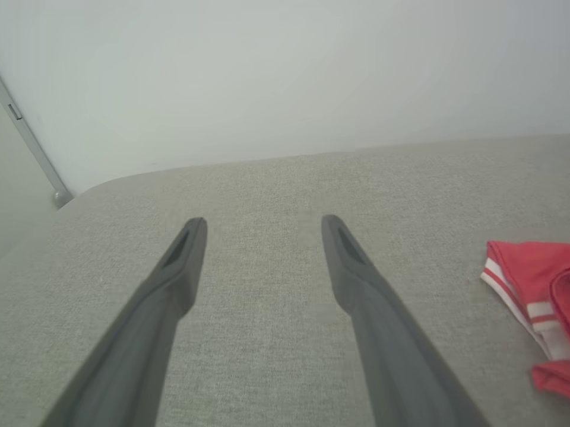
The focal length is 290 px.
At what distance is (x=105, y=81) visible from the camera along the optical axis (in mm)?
588

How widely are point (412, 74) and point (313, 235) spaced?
43.8 cm

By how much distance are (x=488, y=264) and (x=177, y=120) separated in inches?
24.24

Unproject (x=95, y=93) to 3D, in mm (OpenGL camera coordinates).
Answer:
(-414, 262, -605)

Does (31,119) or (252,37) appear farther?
(31,119)

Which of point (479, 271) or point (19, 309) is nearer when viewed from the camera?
point (479, 271)

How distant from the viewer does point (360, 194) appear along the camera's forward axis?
0.320 metres

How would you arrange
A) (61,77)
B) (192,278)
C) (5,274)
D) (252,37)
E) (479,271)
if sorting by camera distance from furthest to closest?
(61,77)
(252,37)
(5,274)
(479,271)
(192,278)

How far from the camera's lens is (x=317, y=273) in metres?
0.238

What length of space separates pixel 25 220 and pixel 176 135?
0.412m

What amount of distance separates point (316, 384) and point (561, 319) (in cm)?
13.7

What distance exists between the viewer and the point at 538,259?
0.190 meters

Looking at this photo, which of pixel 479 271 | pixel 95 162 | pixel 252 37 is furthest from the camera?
pixel 95 162

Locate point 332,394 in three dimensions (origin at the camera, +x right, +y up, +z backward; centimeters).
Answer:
(2.7, -10.5, -16.9)

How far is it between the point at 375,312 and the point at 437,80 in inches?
23.74

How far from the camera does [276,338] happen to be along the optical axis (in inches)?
7.84

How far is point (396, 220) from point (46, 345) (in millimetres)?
314

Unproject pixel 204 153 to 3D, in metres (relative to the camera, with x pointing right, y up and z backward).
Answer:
(-0.187, 0.139, -0.667)

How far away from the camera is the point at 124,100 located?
23.96 inches

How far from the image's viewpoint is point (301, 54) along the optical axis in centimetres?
53.0

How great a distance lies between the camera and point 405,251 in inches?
9.60

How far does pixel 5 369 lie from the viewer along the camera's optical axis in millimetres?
206

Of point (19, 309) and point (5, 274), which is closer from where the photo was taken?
point (19, 309)
